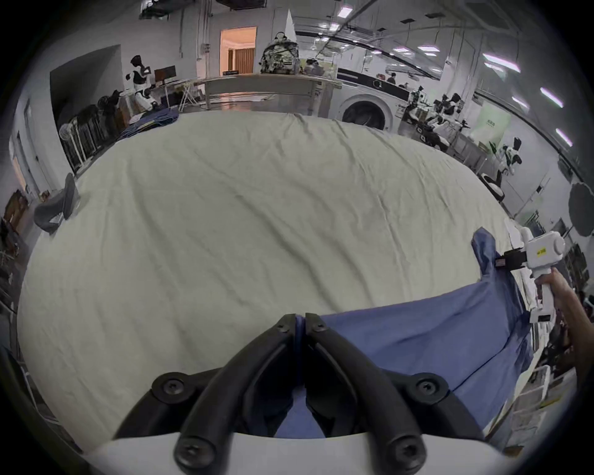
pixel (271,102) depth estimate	311.3 centimeters.
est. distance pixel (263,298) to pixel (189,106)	495.4 centimeters.
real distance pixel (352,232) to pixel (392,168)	29.6 centimeters.
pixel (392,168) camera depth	41.1 centimeters.
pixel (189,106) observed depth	292.4 centimeters.
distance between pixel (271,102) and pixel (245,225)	417.0 centimeters.
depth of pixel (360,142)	49.8 centimeters.
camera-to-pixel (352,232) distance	25.4 centimeters.
